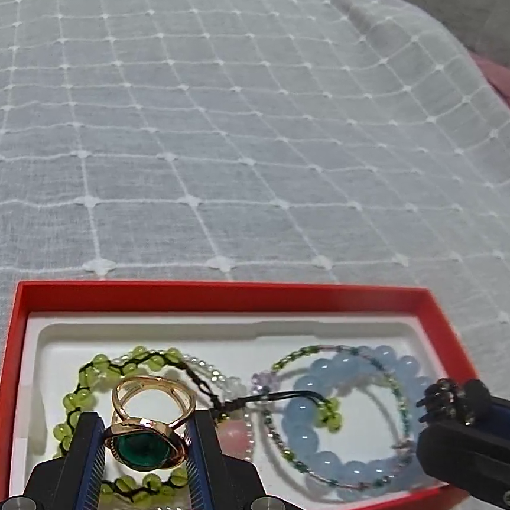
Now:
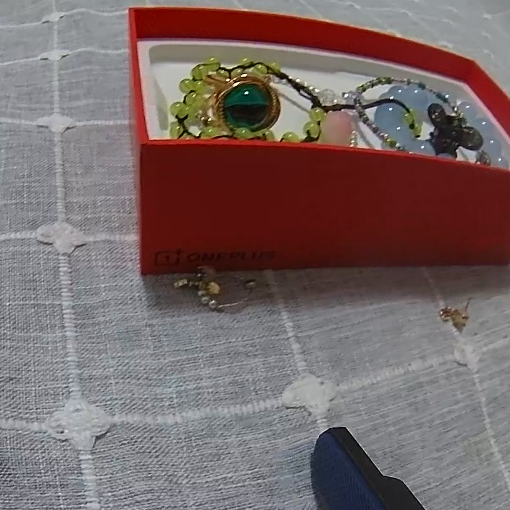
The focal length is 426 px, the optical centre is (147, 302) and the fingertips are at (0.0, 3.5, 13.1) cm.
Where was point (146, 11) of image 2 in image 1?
[36, 284]
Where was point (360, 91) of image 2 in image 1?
[275, 370]
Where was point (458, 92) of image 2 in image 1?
[400, 335]
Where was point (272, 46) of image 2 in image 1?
[181, 319]
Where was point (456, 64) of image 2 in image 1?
[404, 297]
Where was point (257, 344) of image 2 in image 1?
out of view
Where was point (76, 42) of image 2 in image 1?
out of view
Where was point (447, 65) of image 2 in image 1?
[392, 302]
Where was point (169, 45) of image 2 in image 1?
[63, 325]
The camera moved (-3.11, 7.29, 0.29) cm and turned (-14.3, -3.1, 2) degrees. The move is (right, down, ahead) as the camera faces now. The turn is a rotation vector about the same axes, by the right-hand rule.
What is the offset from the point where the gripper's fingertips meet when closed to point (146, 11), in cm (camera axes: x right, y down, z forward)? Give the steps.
Same point in image 1: (36, 284)
Lens distortion: too large to triangulate
Depth ≈ 13.7 cm
Right of the camera ≈ -0.1 cm
Down from the camera ≈ -11.3 cm
From the fingertips = (right, down, depth) − fingertips = (-0.1, -11.3, 13.7) − (0.0, 3.5, 13.1) = (-0.1, -14.8, 0.6) cm
If I closed now, would that point be between the fingertips? no
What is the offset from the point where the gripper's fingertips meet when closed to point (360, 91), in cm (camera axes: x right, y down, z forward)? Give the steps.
Same point in image 1: (275, 370)
Lens distortion: too large to triangulate
Depth ≈ 13.9 cm
Right of the camera ≈ 8.5 cm
Down from the camera ≈ -8.4 cm
From the fingertips = (right, down, depth) − fingertips = (8.5, -8.4, 13.9) − (0.0, 3.5, 13.1) = (8.5, -11.9, 0.8) cm
If I closed now, would that point be between the fingertips? no
